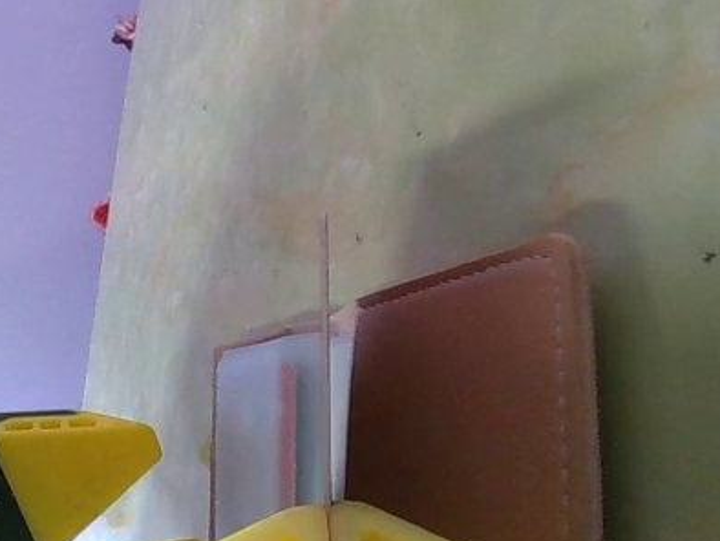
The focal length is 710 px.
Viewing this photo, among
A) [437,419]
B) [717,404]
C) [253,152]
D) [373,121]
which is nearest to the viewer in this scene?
[717,404]

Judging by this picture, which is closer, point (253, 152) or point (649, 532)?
point (649, 532)

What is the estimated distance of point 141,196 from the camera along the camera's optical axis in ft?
1.467

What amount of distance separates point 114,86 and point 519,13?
62.0 centimetres

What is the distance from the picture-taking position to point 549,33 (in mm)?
115

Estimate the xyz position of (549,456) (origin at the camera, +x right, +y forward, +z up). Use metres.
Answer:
(0.024, 0.091, -0.023)

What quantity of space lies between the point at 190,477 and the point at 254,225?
0.103 m

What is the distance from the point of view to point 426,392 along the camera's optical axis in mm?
116

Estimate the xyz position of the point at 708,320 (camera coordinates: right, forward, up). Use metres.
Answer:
(0.040, 0.084, -0.006)

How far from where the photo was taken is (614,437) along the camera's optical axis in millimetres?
94

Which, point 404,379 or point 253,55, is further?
point 253,55

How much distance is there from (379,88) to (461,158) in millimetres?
43

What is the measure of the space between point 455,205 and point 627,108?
0.040 meters

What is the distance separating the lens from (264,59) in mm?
251

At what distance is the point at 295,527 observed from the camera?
8.3 centimetres

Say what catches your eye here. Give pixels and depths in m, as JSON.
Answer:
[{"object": "sleeves", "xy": [265, 424], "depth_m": 0.168}, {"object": "pinkish-brown cover", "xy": [476, 406], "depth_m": 0.104}]

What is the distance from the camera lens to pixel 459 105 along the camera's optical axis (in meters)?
0.136

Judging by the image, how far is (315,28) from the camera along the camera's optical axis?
209 millimetres
